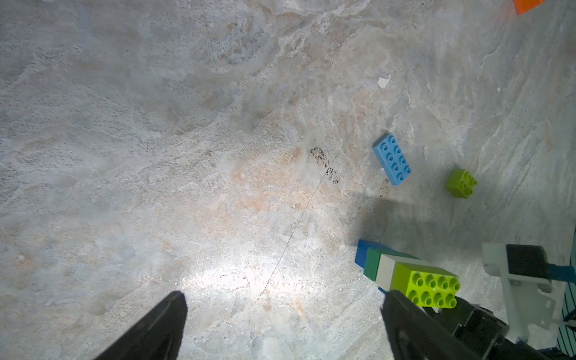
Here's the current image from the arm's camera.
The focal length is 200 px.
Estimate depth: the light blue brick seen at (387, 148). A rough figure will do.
279 mm.
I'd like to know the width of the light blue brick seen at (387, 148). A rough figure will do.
36 mm.
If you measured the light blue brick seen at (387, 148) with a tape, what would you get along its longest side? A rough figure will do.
67 mm.
